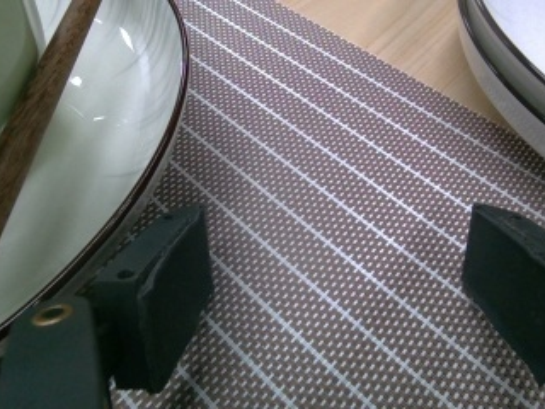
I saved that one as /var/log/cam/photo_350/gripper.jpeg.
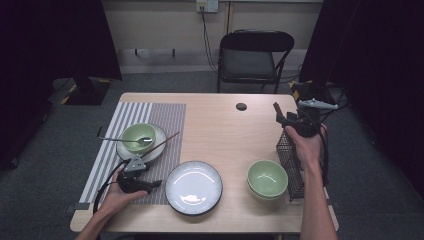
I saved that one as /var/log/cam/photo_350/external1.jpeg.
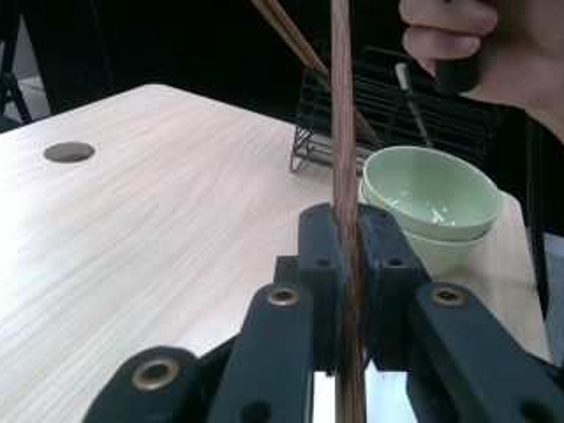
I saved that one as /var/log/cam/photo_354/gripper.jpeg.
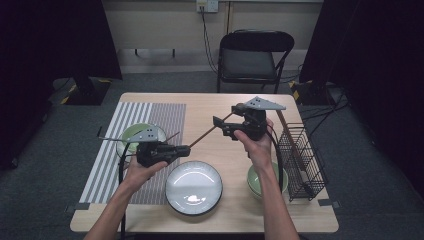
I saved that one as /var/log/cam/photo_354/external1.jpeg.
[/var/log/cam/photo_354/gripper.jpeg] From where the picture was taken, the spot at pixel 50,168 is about 0.415 meters away.
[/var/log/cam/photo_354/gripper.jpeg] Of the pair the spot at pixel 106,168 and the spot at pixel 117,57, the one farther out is the spot at pixel 117,57.
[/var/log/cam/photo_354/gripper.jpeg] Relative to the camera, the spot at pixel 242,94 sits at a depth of 1.298 meters.
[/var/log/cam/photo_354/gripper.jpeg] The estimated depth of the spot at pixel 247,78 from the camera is 1.257 meters.
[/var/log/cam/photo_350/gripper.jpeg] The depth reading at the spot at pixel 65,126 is 0.133 meters.
